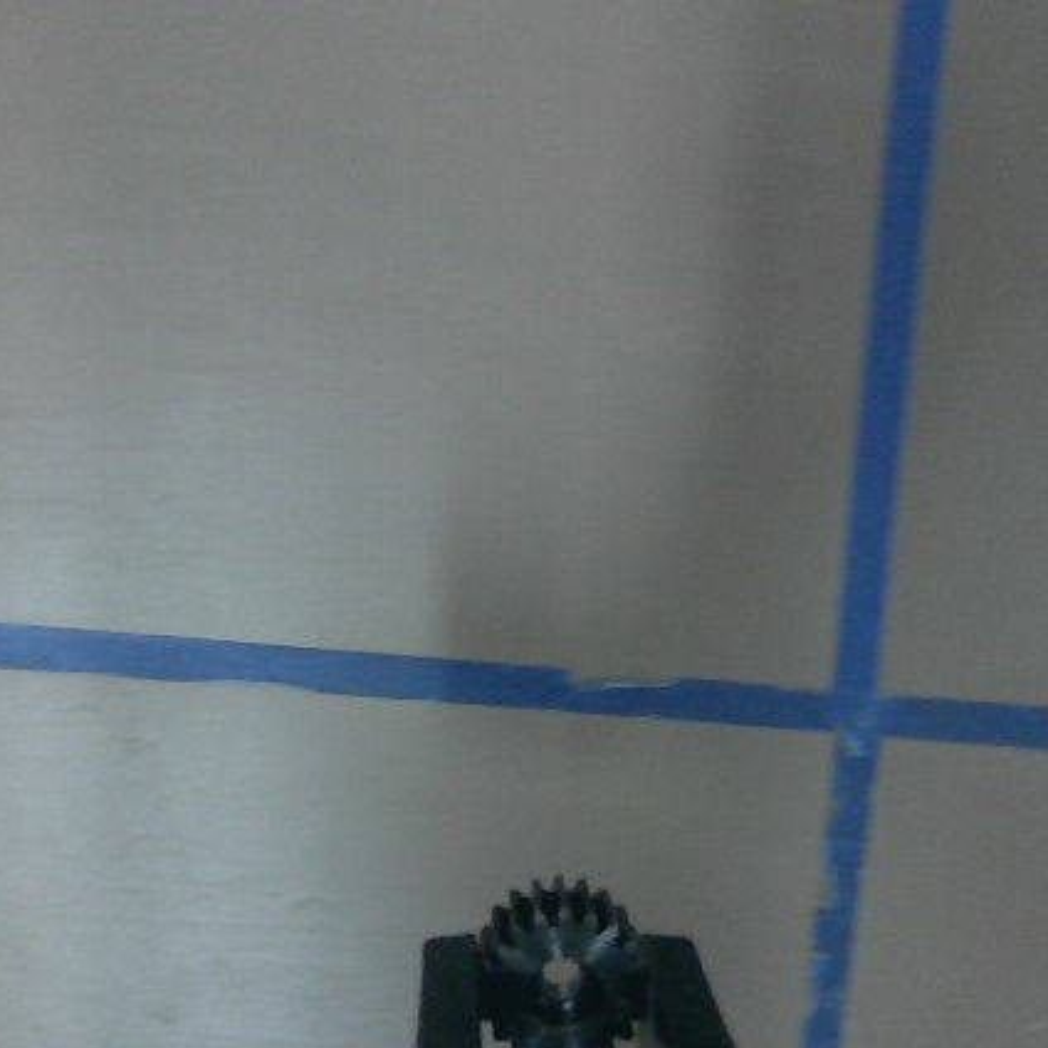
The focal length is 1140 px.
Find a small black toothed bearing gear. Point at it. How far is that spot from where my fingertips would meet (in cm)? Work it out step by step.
Where the fingertips would meet: pixel (557, 1007), depth ≈ 16.0 cm
Small black toothed bearing gear: pixel (564, 952), depth ≈ 15.1 cm
Ahead = object depth − fingertip depth = 15.1 − 16.0 = -0.9 cm
Right of the fingertips ≈ 0.0 cm
Down from the fingertips ≈ -1.1 cm
Straight-line distance = √(ahead² + right² + down²) = √((-0.9)² + 0.0² + (-1.1)²) = 1.4 cm
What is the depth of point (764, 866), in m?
0.265
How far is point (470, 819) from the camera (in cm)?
26.4
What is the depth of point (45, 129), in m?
0.234
